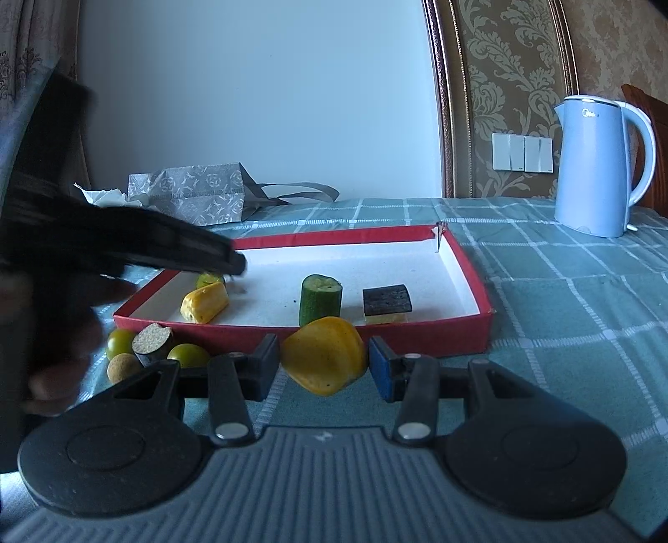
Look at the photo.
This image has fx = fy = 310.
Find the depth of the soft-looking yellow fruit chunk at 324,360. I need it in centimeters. 13.4 centimeters
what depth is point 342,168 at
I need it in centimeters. 79.8 centimeters
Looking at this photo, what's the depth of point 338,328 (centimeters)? 14.2 centimeters
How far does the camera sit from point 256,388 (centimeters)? 9.1 centimeters
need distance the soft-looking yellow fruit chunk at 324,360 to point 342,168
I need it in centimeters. 73.1 centimeters
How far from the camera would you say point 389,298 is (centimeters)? 22.6 centimeters
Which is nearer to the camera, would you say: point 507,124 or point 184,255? Point 184,255
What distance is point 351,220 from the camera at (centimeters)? 51.8 centimeters
